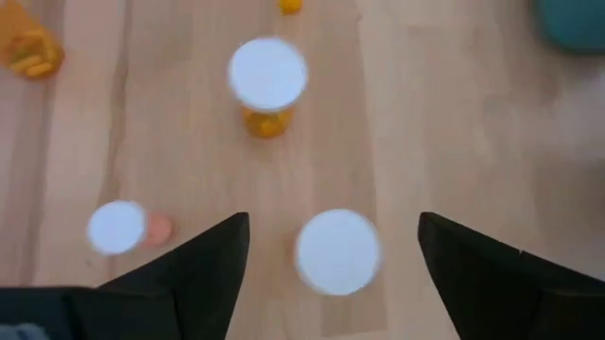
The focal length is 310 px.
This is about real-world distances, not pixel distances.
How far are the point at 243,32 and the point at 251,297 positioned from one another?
8.12 inches

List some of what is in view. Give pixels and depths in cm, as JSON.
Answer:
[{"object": "amber bottle", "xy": [267, 80], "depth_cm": 17.5}]

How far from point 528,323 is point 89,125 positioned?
0.866 feet

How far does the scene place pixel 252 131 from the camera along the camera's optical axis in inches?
9.11

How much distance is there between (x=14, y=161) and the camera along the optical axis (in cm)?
20.8

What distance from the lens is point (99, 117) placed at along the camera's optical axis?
0.22m

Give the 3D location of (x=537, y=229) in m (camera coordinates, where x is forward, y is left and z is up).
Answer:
(0.253, -0.194, -0.048)

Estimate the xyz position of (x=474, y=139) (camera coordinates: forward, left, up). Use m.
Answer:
(0.262, -0.146, 0.027)

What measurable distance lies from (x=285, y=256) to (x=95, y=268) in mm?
127

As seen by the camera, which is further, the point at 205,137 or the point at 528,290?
the point at 205,137

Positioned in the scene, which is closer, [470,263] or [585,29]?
[470,263]

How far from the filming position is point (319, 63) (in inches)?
10.06

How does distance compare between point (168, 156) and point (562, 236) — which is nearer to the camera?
point (168, 156)

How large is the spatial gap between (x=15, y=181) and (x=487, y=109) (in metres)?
0.37

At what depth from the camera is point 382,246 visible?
231 millimetres

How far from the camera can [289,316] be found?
212mm

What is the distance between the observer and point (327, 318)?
216 mm

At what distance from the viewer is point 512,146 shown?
265 millimetres
